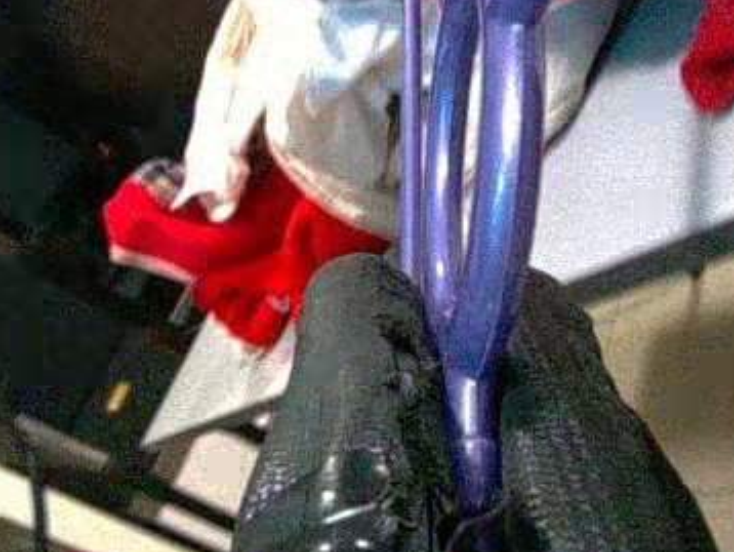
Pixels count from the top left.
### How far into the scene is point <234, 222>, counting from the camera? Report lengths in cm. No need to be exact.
Close to 60 cm.

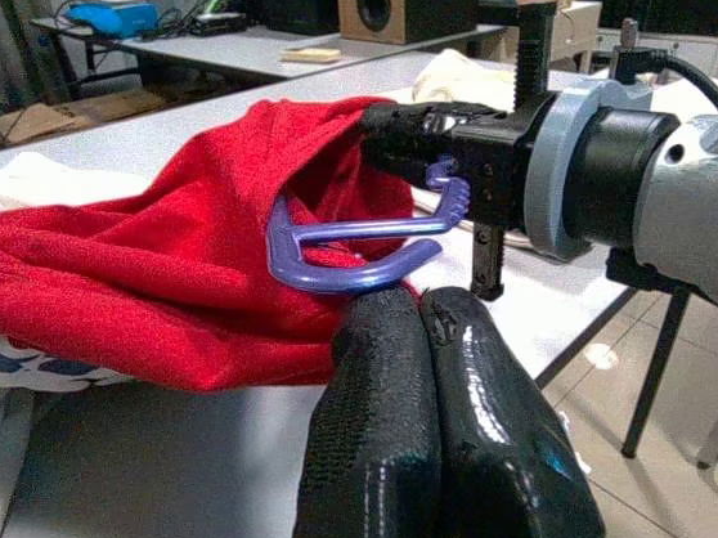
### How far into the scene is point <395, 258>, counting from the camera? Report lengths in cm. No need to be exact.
Close to 11 cm.

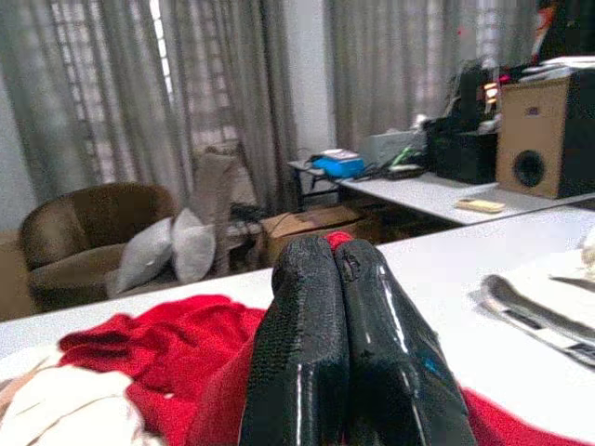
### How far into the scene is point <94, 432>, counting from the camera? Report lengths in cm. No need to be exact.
Close to 26 cm.

